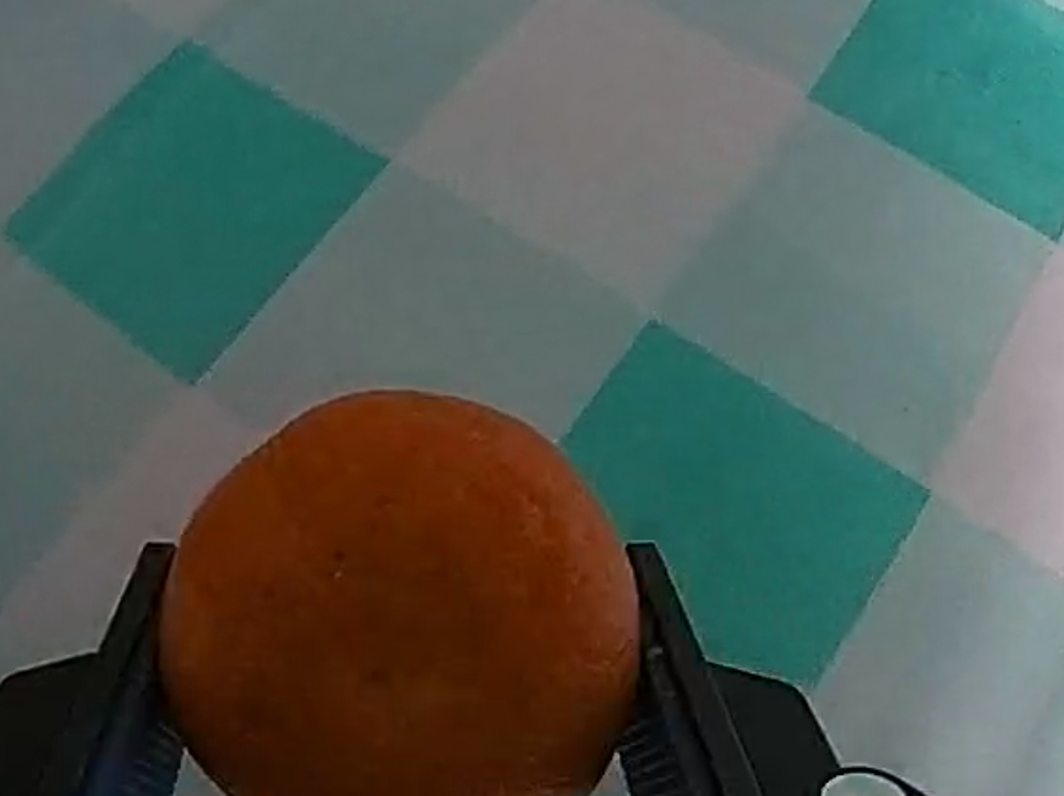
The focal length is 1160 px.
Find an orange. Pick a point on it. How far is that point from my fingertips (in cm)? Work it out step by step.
Where the fingertips would meet: pixel (409, 632), depth ≈ 12.9 cm
Orange: pixel (396, 610), depth ≈ 9.2 cm
Forward = object depth − fingertip depth = 9.2 − 12.9 = -3.7 cm
Right of the fingertips ≈ -0.1 cm
Down from the fingertips ≈ -1.2 cm
Distance = √(forward² + right² + down²) = √((-3.7)² + (-0.1)² + (-1.2)²) = 3.9 cm
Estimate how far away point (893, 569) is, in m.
0.172
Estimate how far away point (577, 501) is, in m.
0.101
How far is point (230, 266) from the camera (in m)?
0.215
